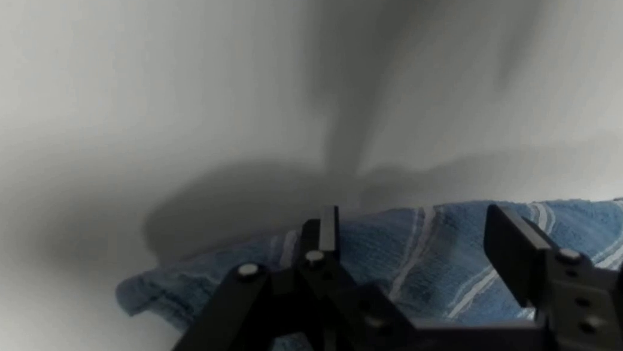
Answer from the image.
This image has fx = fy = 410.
Which is at less depth: the spot at (618, 42) or the spot at (246, 225)?
[a] the spot at (618, 42) [b] the spot at (246, 225)
Answer: b
Which is at less depth: the spot at (139, 106) or the towel located at (397, 256)?
[a] the towel located at (397, 256) [b] the spot at (139, 106)
Answer: b
Which is at less depth: the spot at (352, 129) or the spot at (526, 295)?
[a] the spot at (352, 129) [b] the spot at (526, 295)
Answer: b
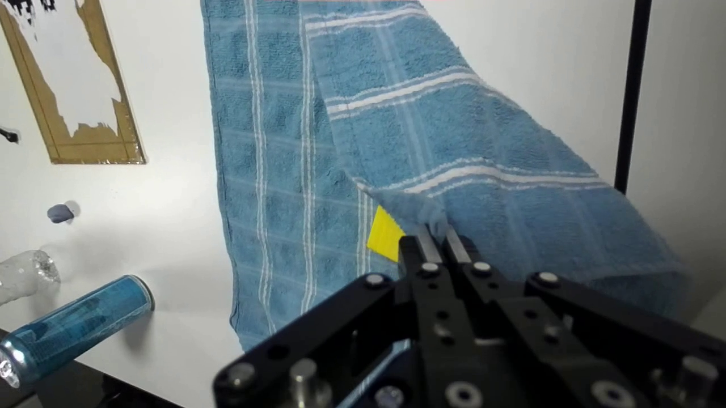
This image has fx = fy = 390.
Which is at less depth: the torn cardboard sheet located at (96, 148) or the blue towel located at (255, 141)?
[a] the torn cardboard sheet [b] the blue towel
Answer: b
Which is at less depth: the blue can located at (80, 329) or the spot at (712, 65)?
[a] the spot at (712, 65) [b] the blue can located at (80, 329)
Answer: a
Which is at less depth: the spot at (329, 286) or the yellow block located at (384, 234)?
[a] the yellow block located at (384, 234) [b] the spot at (329, 286)
Answer: a
